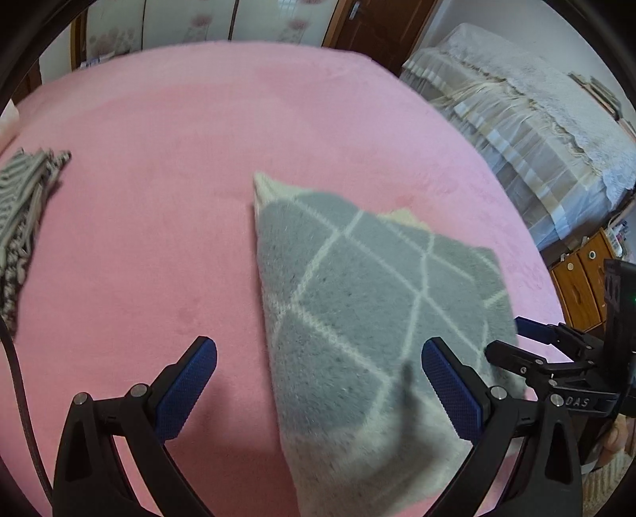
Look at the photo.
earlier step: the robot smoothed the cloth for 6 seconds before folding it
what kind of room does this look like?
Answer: a bedroom
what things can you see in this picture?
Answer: there's a folded grey and white cloth, a patterned cloth at the left edge, a pink bed, black gripper jaws, a wooden drawer unit and something draped in white lace.
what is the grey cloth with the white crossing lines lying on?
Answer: the pink bed cover
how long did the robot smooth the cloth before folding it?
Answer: it smoothed the cloth for 6 seconds.
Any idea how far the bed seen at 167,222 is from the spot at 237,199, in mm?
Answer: Around 79 mm.
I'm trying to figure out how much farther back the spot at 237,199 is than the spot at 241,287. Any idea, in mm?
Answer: The spot at 237,199 is 51 mm farther back.
